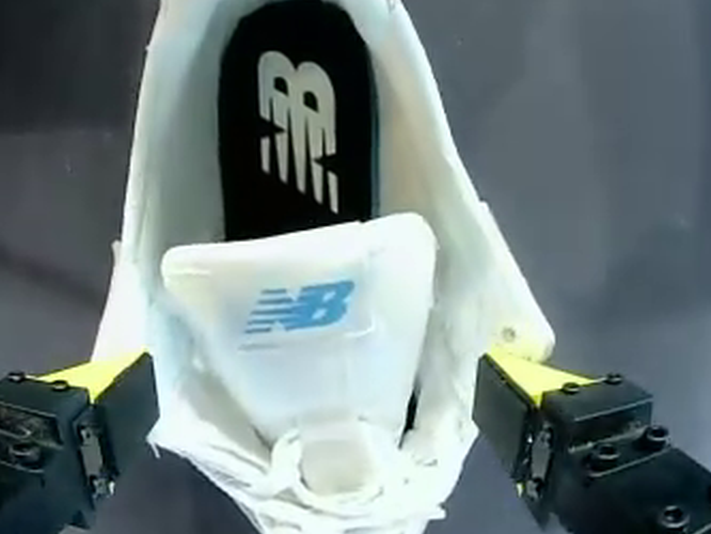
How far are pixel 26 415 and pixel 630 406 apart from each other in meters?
0.112

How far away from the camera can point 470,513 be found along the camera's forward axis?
263mm

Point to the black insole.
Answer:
[291,114]

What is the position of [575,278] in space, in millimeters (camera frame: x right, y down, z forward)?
(122, 10, 230)

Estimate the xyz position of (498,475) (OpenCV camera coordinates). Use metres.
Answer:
(0.092, 0.136, 0.257)

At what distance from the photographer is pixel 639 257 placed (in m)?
0.234

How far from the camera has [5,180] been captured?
177 millimetres

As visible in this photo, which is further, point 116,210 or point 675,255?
point 675,255

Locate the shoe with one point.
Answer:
(308,225)

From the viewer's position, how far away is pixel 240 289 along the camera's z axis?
0.331 ft

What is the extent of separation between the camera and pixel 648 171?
0.222 meters

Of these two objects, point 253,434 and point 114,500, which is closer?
point 253,434

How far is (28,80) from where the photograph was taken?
16.7cm

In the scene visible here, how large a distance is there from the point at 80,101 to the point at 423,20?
0.171 m

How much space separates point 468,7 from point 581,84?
75mm

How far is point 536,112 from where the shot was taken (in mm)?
205

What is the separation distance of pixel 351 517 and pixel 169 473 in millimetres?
139

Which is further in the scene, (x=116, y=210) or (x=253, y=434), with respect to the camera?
(x=116, y=210)

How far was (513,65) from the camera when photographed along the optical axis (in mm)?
198
